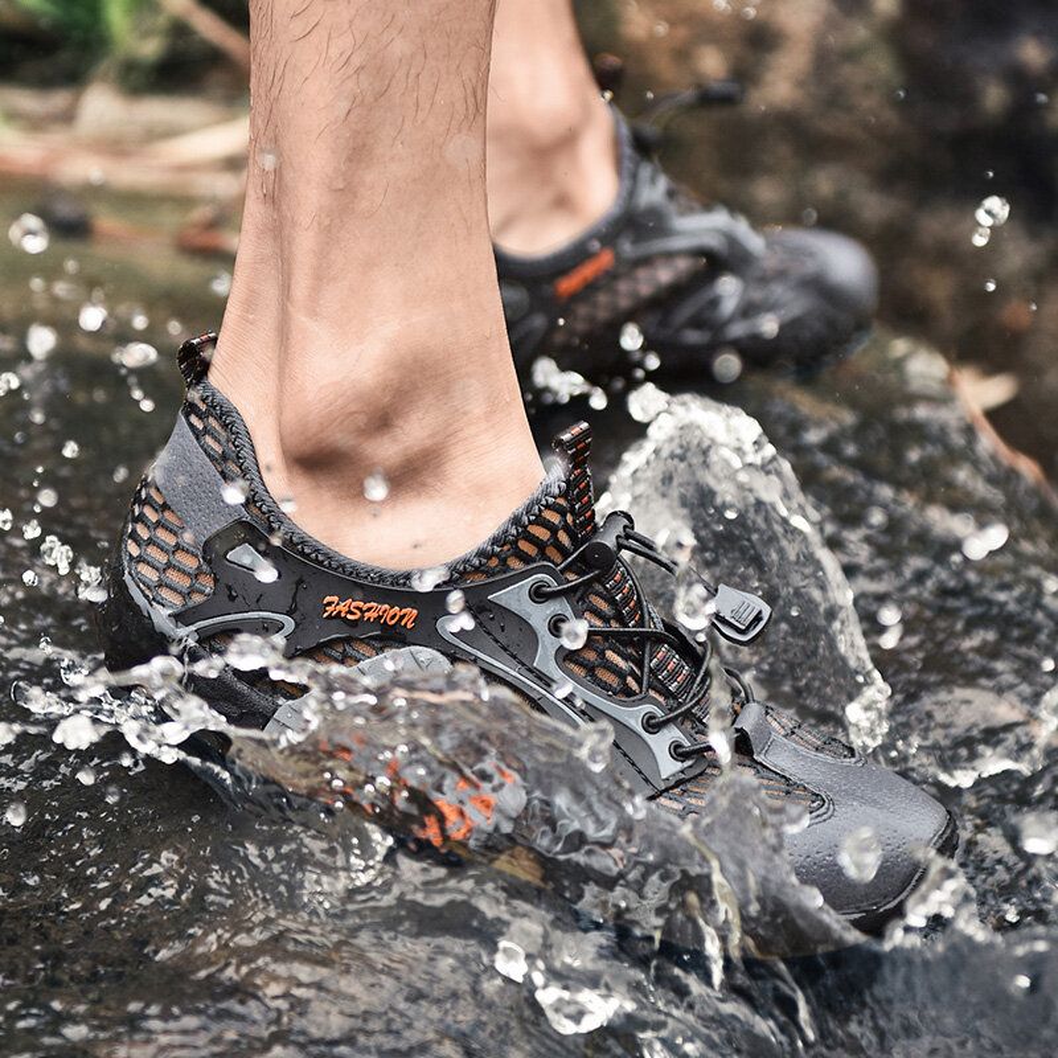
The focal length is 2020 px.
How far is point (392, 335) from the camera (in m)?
0.64
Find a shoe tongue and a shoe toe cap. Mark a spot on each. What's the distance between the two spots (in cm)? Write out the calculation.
Shoe tongue: at (610, 594), depth ≈ 66.2 cm
Shoe toe cap: at (853, 824), depth ≈ 63.7 cm
Gap in the image plane ≈ 10.4 cm
Depth gap = 66.2 - 63.7 = 2.5 cm
Total distance = sqrt(gap in the image plane^2 + depth gap^2) = sqrt(10.4^2 + 2.5^2) = 10.7 cm
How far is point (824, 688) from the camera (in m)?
0.78
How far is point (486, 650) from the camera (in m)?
0.65
